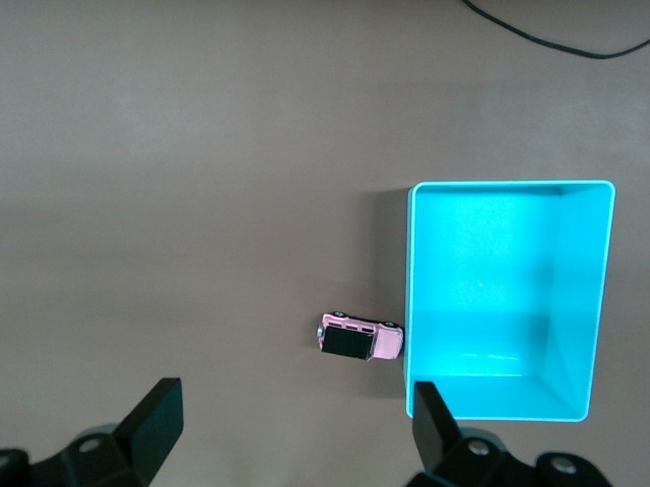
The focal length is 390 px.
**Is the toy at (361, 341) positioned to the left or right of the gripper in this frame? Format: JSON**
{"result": "right"}

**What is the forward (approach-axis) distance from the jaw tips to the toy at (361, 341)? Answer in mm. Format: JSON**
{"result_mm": 362}

